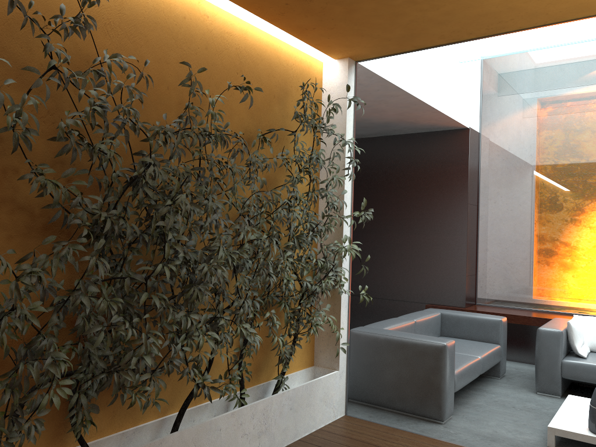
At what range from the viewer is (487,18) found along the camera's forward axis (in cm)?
347

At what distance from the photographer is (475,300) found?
720cm

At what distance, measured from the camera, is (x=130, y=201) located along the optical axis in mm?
2873

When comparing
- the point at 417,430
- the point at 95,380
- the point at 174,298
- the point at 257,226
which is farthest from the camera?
the point at 417,430

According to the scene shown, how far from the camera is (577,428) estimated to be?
380 cm

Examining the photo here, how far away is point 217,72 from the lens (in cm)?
341

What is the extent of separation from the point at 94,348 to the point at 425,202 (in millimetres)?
5594

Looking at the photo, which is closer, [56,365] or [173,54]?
[56,365]

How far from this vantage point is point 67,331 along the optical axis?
258 centimetres

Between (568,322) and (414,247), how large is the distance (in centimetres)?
249

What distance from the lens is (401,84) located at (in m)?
5.16

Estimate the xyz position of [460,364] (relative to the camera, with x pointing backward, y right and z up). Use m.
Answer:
(-4.66, 1.46, -1.27)

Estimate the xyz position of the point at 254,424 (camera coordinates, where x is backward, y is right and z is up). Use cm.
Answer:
(-338, -28, -131)

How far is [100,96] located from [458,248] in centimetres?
549

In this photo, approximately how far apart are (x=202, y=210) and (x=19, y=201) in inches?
33.8

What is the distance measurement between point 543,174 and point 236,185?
16.5 ft

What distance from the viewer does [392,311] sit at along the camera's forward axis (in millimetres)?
7447

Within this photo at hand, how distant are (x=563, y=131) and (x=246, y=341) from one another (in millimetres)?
5252

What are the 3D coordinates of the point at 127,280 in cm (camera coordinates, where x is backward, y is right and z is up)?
(-231, -76, -25)

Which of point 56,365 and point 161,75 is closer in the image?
point 56,365

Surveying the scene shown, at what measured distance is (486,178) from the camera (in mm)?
7196

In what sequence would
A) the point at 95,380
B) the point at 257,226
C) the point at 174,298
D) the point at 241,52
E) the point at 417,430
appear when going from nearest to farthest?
the point at 95,380 < the point at 174,298 < the point at 257,226 < the point at 241,52 < the point at 417,430

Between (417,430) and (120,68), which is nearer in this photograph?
(120,68)
